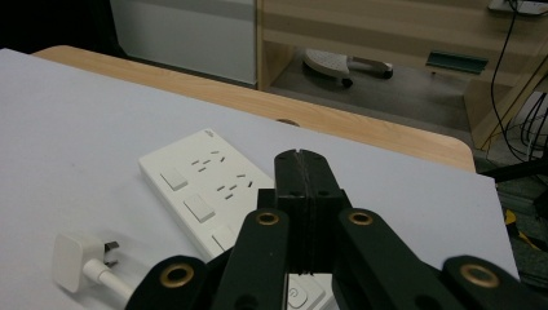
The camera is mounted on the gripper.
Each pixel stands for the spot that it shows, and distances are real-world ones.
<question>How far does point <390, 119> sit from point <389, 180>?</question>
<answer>52.3 inches</answer>
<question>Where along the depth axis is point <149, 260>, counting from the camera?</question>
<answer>8.8 inches</answer>
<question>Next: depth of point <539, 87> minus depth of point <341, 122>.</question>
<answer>26.0 inches</answer>
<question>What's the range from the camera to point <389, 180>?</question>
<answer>11.8 inches</answer>
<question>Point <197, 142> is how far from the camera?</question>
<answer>11.7 inches</answer>
